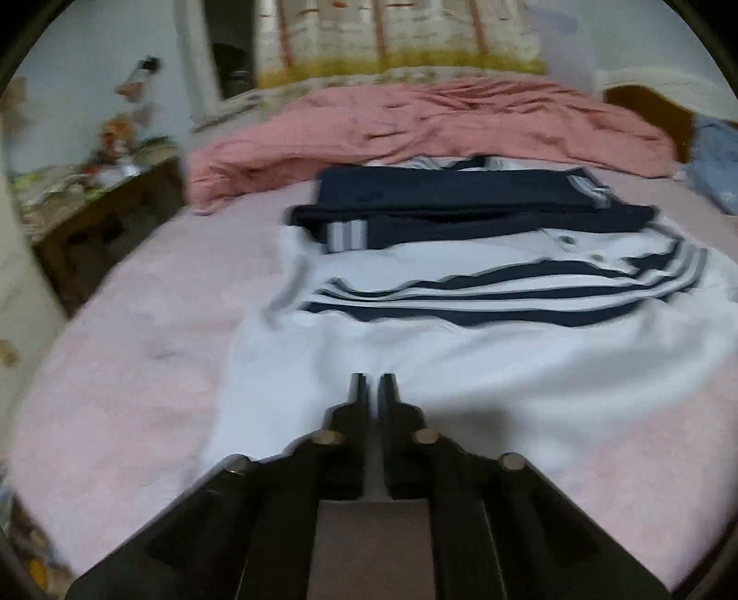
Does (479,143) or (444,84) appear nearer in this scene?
(479,143)

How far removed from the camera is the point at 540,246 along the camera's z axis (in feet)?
0.79

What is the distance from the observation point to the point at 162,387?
0.18 meters

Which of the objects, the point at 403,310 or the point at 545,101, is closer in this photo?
the point at 403,310

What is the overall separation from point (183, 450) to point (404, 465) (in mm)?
144

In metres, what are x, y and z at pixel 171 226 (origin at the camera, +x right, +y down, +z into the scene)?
(-0.532, -0.224, 0.615)

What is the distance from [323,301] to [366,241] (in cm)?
10.6

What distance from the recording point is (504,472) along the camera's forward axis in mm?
62

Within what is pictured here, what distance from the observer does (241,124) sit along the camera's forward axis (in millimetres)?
1081

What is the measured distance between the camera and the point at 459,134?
0.61m

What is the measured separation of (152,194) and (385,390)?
5.438 feet

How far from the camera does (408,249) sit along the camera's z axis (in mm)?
270

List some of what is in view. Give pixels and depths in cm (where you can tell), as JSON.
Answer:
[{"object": "white polo shirt", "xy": [461, 359], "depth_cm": 14.1}, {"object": "cluttered wooden nightstand", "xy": [106, 208]}, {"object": "crumpled pink blanket", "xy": [437, 124], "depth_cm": 63.1}, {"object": "pink bed sheet", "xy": [138, 323], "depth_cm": 26.0}]

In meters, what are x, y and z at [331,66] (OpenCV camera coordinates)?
(-0.148, -1.010, 0.857)

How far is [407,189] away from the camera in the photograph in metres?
0.37

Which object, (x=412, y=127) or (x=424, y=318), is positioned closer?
(x=424, y=318)

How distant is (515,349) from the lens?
135 mm

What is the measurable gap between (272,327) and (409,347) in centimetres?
9.7
